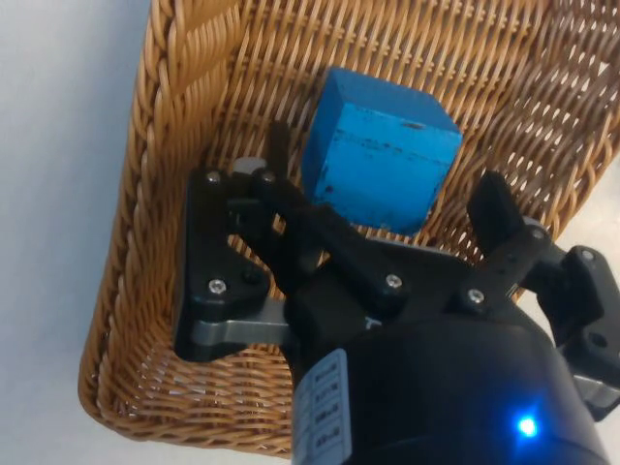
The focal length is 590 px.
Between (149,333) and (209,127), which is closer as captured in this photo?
(209,127)

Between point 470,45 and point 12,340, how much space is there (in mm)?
305

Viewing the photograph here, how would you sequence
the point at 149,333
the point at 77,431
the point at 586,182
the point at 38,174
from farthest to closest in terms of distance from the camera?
the point at 77,431 → the point at 149,333 → the point at 38,174 → the point at 586,182

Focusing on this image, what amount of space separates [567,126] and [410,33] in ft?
0.260

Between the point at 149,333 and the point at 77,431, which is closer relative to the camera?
the point at 149,333

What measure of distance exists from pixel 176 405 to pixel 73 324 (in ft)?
0.282

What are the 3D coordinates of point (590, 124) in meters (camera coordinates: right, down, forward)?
(0.115, -0.049, 0.245)

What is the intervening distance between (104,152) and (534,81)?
8.22 inches

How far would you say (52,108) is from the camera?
0.931 ft

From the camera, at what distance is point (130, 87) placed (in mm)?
280

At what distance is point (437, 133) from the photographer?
0.212 m

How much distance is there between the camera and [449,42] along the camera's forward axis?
26.8 centimetres

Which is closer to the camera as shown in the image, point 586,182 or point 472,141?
point 586,182

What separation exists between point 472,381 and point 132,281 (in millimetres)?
189

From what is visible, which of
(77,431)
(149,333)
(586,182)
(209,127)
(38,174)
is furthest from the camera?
(77,431)

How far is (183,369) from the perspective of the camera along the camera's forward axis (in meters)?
0.334

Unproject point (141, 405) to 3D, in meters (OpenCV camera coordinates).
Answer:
(-0.089, 0.086, 0.312)

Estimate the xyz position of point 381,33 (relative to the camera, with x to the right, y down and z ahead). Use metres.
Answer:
(0.031, -0.094, 0.265)

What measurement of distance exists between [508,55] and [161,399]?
0.808 ft

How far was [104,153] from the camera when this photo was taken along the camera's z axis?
297 mm

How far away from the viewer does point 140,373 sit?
1.050 ft

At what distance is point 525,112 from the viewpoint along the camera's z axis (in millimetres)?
273

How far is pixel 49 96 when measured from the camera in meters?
0.281
